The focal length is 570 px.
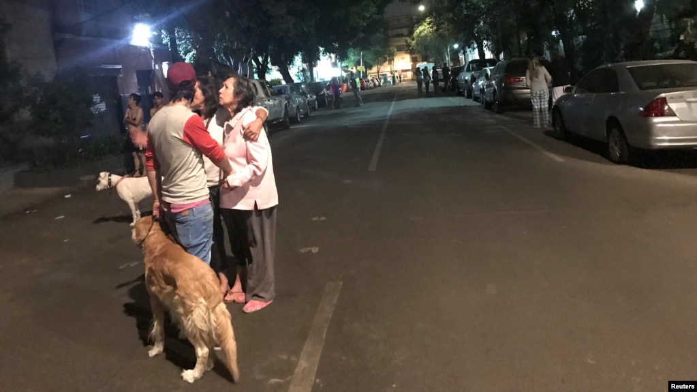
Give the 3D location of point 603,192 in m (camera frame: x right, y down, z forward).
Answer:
(3.49, -0.05, 7.79)

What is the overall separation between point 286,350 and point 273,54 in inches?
1183

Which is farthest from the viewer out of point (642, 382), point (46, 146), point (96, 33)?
point (96, 33)

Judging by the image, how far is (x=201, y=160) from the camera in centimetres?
399

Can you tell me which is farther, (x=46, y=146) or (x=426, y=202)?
(x=46, y=146)

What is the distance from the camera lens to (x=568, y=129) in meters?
12.1

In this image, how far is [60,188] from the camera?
454 inches

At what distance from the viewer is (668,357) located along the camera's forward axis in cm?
357

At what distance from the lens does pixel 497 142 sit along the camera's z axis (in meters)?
13.0

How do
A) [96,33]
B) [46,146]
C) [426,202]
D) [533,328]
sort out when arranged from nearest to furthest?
[533,328] → [426,202] → [46,146] → [96,33]

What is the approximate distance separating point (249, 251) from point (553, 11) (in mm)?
17246

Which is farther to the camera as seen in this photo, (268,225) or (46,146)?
(46,146)

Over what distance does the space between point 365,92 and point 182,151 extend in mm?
57434

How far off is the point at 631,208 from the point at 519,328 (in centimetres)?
373

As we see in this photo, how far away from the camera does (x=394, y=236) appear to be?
6422 millimetres

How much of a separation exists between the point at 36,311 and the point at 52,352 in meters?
1.04

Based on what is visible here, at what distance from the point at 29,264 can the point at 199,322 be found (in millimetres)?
4259

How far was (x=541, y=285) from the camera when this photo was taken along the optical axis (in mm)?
4832

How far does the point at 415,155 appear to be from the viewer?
11.9m

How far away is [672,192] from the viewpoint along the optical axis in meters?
7.56

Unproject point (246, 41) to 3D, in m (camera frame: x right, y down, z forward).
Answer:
(-3.91, -5.89, 21.83)

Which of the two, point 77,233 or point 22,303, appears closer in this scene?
point 22,303

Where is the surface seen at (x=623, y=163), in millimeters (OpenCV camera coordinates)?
(4623, -549, 9586)
